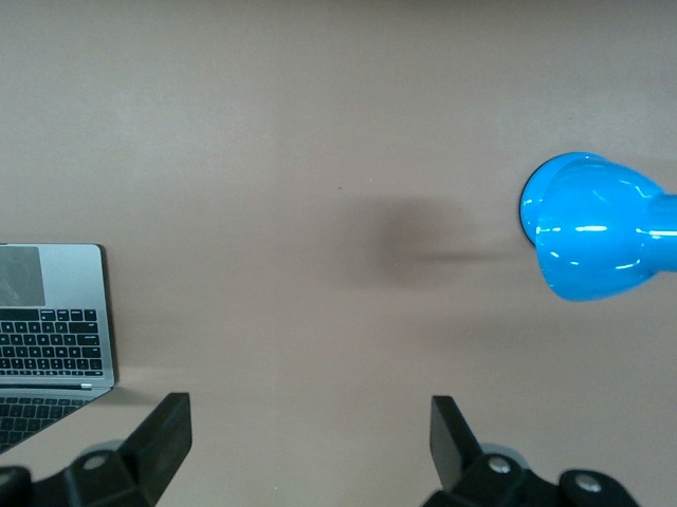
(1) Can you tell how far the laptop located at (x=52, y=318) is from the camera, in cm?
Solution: 57.0 cm
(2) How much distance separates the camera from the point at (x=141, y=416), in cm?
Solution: 60.5 cm
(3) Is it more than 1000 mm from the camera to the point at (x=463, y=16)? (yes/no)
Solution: no
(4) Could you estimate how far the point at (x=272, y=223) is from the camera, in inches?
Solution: 21.8 in
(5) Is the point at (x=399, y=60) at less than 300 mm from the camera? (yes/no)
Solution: no
